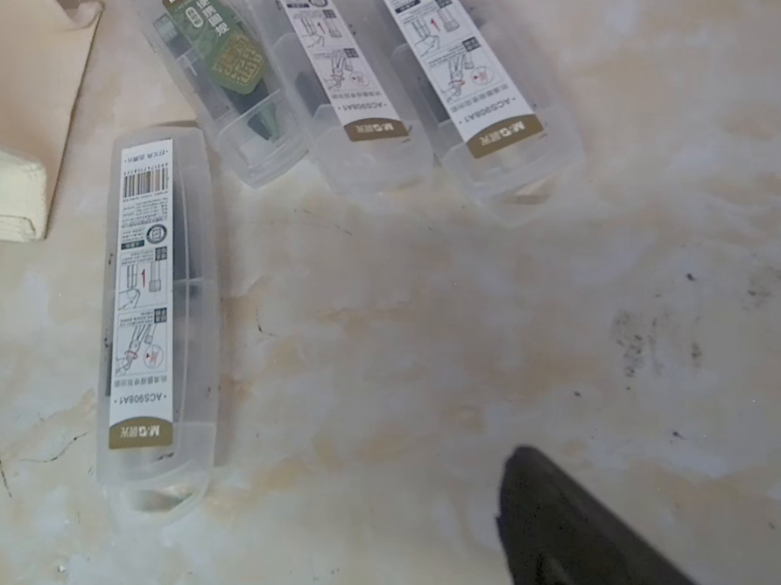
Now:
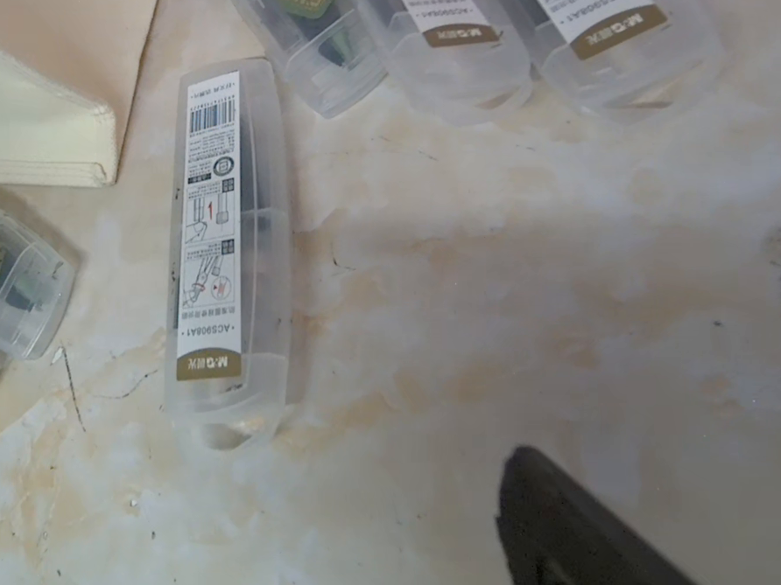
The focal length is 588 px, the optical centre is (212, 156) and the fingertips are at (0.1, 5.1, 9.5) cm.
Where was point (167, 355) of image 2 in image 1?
[98, 419]
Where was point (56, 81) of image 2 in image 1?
out of view
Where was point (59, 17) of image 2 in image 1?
out of view
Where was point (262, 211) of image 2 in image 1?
[193, 280]
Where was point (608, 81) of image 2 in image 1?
[496, 179]
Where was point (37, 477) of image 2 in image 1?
out of view
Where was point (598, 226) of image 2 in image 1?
[486, 304]
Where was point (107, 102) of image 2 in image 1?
[38, 159]
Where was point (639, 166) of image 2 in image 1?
[520, 252]
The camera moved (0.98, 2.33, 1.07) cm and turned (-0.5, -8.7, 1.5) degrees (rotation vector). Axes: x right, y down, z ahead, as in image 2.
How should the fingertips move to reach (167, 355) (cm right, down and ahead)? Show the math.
Same point in image 1: (98, 419)
Lens distortion: small
With the camera's turn undone = (98, 419) rotated by (0.5, 8.7, -1.5) degrees = (196, 410)
Disparity in y = 410 - 355 = 55 px
Pixels from centre = 410 - 156 = 254 px
Depth = (focal length * move down - pixels from centre * move ahead) / disparity = (588 * 2.33 - 254 * 1.07) / 55 = (1370.04 - 271.78) / 55 = 1098.26 / 55 = 20.0 cm
Right of the camera: about -1.5 cm
Down from the camera: about 6.3 cm
Offset = (right, down, depth) - fingertips = (-1.5, 6.3, 20.0) - (0.1, 5.1, 9.5) = (-1.6, 1.2, 10.5) cm
Between the fingers? no
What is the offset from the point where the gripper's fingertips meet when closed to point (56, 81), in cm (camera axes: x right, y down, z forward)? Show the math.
Same point in image 1: out of view, so can't triangulate
Estimated depth: about 25.1 cm
Right of the camera: about -6.7 cm
Down from the camera: about -3.0 cm
Offset = (right, down, depth) - fingertips = (-6.7, -3.0, 25.1) - (0.1, 5.1, 9.5) = (-6.8, -8.1, 15.6) cm
Between the fingers? no
